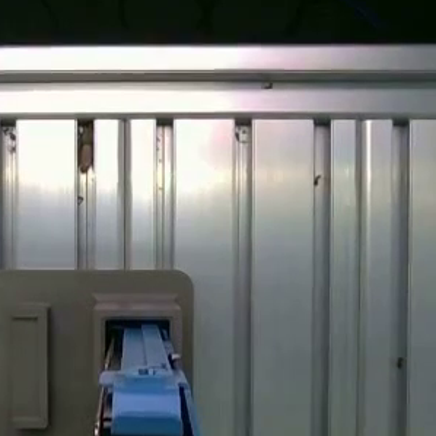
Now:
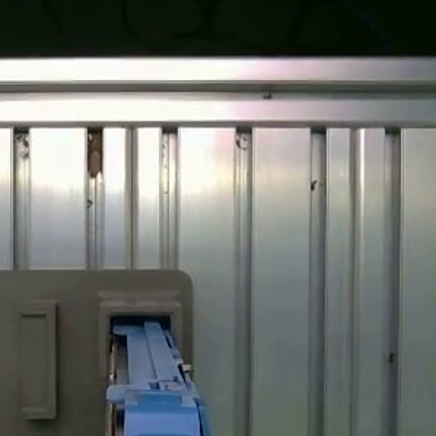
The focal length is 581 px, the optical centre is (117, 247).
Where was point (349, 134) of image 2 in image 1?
[354, 126]
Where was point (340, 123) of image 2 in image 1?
[345, 114]
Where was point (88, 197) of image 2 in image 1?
[78, 193]
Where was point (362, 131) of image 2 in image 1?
[368, 123]
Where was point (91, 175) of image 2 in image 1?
[81, 170]
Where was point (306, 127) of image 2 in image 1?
[309, 119]
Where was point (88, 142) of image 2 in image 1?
[78, 135]
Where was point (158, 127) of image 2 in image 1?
[152, 119]
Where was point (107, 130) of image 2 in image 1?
[98, 122]
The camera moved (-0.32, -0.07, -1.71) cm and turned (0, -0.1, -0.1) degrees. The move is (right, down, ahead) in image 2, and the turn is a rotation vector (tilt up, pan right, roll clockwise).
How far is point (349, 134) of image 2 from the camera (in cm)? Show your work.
Same point in image 1: (354, 126)
Lens distortion: small
Corrected for the turn = (354, 126) rotated by (0, 0.1, 0.1) degrees = (355, 126)
Parallax in y = 126 - 134 = -8 px, too small to triangulate
Depth by eye ~ 31.0 cm
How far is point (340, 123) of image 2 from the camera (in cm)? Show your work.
Same point in image 1: (345, 114)
Lens distortion: small
Corrected for the turn = (345, 114) rotated by (0, 0.1, 0.1) degrees = (346, 114)
Parallax in y = 114 - 123 = -9 px, too small to triangulate
Depth by eye ~ 31.0 cm
